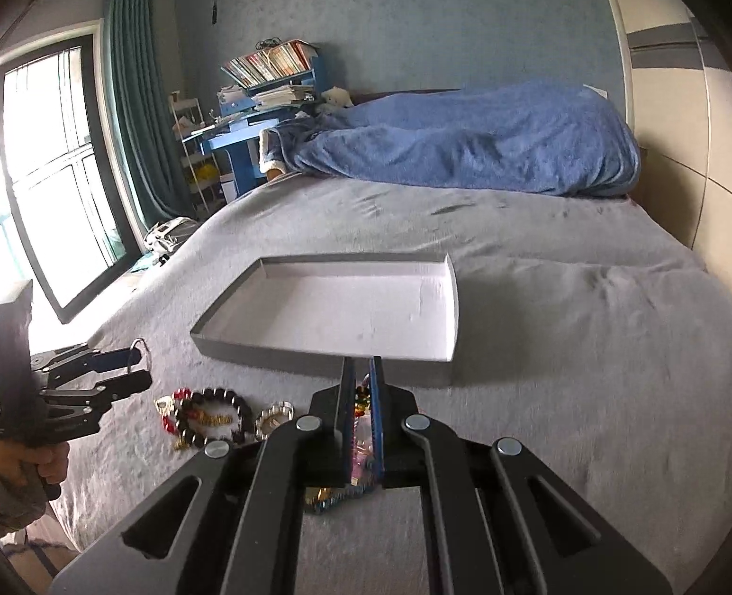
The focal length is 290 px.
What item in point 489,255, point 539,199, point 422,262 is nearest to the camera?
point 422,262

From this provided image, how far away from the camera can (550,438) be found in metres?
0.183

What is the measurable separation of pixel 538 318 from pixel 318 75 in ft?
5.694

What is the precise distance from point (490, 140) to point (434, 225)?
1.756 ft

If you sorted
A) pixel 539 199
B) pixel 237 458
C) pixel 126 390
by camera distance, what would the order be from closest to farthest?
pixel 237 458 < pixel 126 390 < pixel 539 199

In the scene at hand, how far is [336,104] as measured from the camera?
1.410 meters

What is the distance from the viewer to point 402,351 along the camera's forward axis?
0.958 feet

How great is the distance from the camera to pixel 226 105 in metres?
1.492

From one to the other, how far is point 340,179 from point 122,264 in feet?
5.971

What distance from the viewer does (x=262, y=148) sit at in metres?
0.970

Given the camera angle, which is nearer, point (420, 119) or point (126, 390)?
point (126, 390)

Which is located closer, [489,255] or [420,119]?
[489,255]

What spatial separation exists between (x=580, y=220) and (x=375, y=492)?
2.222 ft

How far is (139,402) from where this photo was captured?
0.257 m

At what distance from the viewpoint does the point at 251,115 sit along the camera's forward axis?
1213mm

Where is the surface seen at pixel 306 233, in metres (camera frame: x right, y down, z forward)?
(-0.123, -0.133, 0.590)

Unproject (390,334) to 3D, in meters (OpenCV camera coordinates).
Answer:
(0.026, 0.040, 0.313)

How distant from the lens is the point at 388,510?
0.165 metres

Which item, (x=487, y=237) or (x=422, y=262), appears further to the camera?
(x=487, y=237)

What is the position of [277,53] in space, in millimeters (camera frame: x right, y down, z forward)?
(-513, -1451, 1222)

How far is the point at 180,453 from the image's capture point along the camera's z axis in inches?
8.14

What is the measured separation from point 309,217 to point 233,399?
51.0 cm

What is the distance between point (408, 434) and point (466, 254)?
16.47 inches
